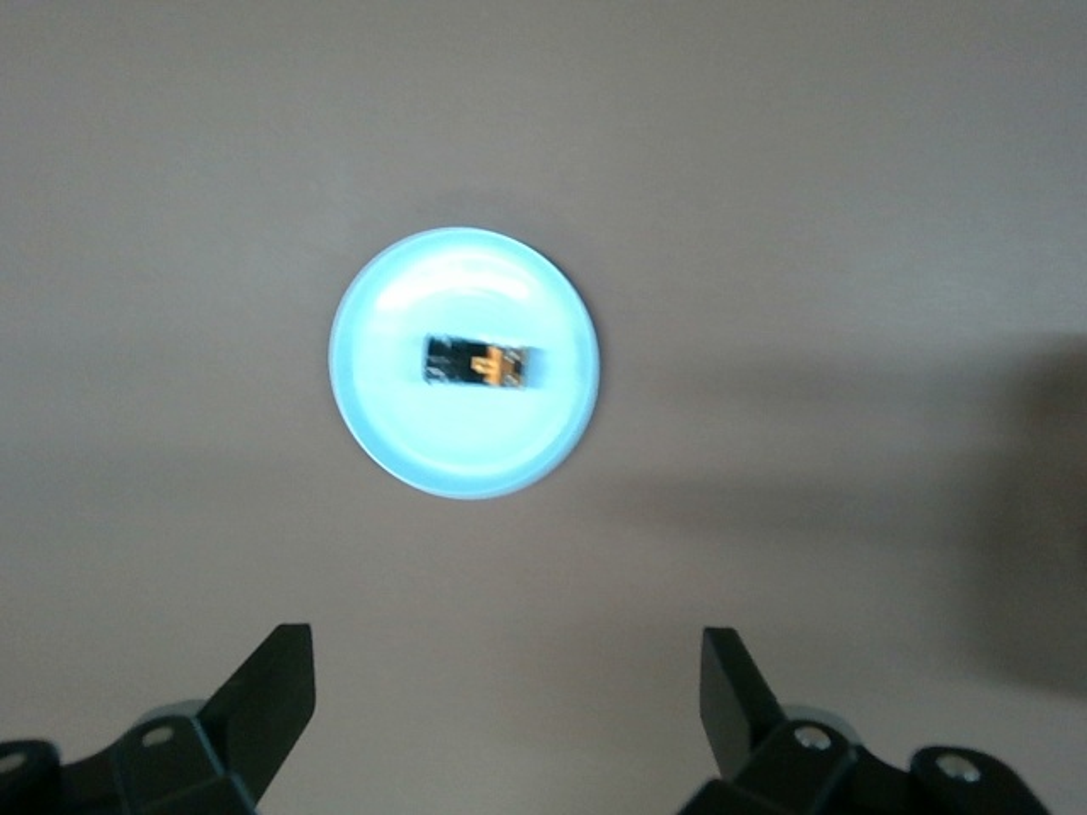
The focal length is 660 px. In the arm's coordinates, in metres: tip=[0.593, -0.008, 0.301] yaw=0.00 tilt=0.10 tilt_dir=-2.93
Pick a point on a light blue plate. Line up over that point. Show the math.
Light blue plate: pixel (469, 284)
Going straight down, the gripper lands at: (576, 453)
Offset right in the picture: about -0.070 m
Offset up in the picture: about 0.121 m
Picture right, in the arm's axes = (cos(yaw), sin(yaw)) = (cos(0.00), sin(0.00)) = (1.000, 0.000)
Picture up, in the arm's axes = (-sin(yaw), cos(yaw)) = (0.000, 1.000)
Move = offset right * picture right + offset up * picture up = -0.070 * (1.000, 0.000) + 0.121 * (0.000, 1.000) = (-0.070, 0.121) m
Goal = tip + move = (0.593, -0.008) + (-0.070, 0.121) = (0.523, 0.113) m
Length of the move = sqrt((-0.070)^2 + 0.121^2) = 0.140 m
Lined up before moving (within 0.02 m)? 0.140 >= 0.02, so no
